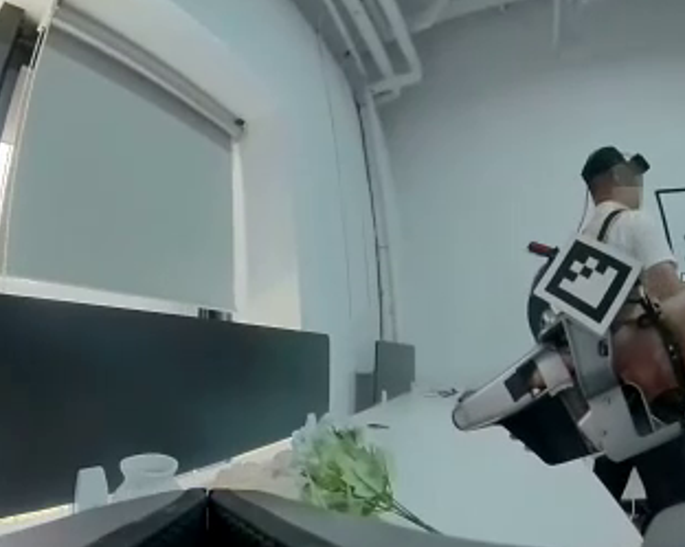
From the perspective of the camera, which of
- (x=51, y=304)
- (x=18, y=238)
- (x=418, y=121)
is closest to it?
(x=51, y=304)

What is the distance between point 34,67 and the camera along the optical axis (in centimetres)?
43.9

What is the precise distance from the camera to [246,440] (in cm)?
51.8

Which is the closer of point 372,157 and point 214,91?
point 214,91

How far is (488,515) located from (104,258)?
763 millimetres

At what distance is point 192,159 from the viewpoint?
866mm

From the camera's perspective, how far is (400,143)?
236.9 centimetres

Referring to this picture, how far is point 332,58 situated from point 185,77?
4.586 ft

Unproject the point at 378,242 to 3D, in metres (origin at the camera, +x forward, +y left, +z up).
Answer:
(2.008, -0.206, 0.174)

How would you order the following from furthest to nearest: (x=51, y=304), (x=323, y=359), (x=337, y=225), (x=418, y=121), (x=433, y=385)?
(x=418, y=121), (x=433, y=385), (x=337, y=225), (x=323, y=359), (x=51, y=304)

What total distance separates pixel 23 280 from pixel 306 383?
0.627m

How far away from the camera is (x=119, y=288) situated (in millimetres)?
569

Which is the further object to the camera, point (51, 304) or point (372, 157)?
point (372, 157)

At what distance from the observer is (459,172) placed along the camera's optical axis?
223.0 centimetres

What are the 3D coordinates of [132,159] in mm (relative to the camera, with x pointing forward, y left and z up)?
(660, 459, 290)

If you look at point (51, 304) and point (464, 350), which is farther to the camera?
point (464, 350)

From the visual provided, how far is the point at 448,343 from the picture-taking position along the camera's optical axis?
203.2 cm

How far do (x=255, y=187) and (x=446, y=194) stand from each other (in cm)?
151.3

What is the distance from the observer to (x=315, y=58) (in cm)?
161.5

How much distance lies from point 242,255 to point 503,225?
5.555 ft

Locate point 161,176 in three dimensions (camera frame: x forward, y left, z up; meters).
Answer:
(0.739, 0.427, 0.260)

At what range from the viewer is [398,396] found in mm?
1548

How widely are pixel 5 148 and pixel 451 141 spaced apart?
2.364 metres
